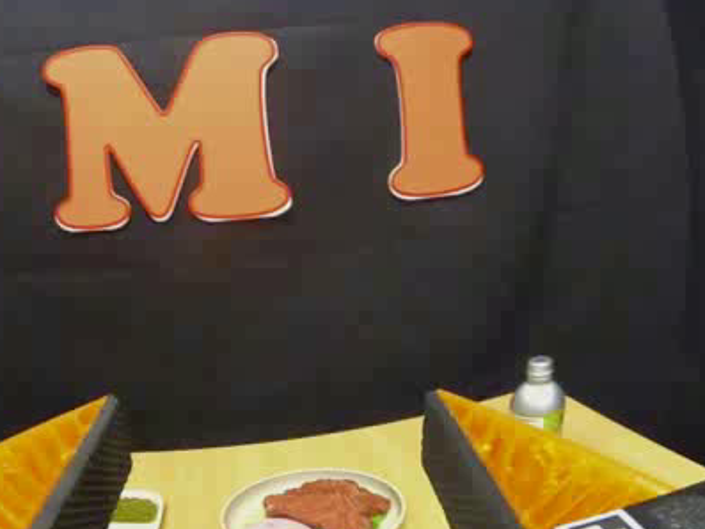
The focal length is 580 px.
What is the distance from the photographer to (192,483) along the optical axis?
71.0 cm

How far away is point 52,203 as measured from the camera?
0.762 m

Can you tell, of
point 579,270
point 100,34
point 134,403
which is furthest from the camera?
point 579,270

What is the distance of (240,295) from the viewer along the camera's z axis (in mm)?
842

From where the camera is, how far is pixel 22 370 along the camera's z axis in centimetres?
80.0

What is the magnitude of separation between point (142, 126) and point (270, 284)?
32.2 cm

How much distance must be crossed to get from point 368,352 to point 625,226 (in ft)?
1.658

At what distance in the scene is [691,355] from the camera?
101.0 cm

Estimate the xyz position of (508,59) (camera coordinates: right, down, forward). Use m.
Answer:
(0.261, -0.364, 0.859)

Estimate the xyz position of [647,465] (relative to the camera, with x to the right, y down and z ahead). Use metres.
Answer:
(0.366, 0.300, 0.616)

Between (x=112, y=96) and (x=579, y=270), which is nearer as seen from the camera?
(x=112, y=96)

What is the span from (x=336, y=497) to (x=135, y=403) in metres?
0.389

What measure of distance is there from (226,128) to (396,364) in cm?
49.0

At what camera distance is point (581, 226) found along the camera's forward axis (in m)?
0.933

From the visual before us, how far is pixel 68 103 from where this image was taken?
0.734 m

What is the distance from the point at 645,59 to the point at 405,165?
51.9cm

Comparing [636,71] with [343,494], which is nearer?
[343,494]

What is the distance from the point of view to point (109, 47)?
72.9cm

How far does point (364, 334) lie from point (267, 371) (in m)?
0.161

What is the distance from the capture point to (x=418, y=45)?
823 millimetres

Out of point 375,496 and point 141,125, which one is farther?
point 141,125

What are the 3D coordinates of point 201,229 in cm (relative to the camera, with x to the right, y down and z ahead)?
(-21.5, -5.4, 81.2)

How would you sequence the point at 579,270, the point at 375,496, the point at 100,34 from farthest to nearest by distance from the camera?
the point at 579,270, the point at 100,34, the point at 375,496
